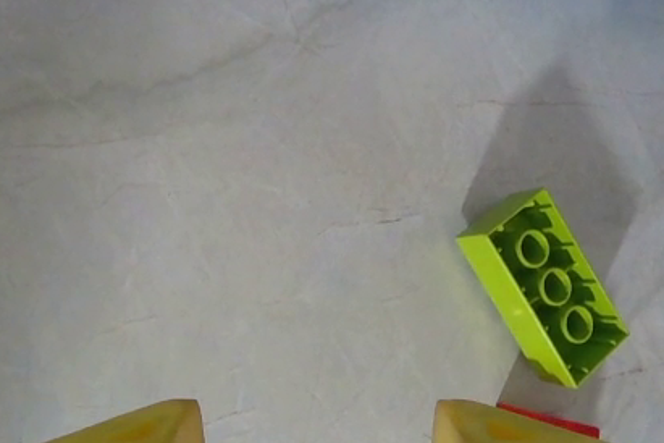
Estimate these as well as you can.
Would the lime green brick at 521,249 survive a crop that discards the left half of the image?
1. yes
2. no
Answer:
1
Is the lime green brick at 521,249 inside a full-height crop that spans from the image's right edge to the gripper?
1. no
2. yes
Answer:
2
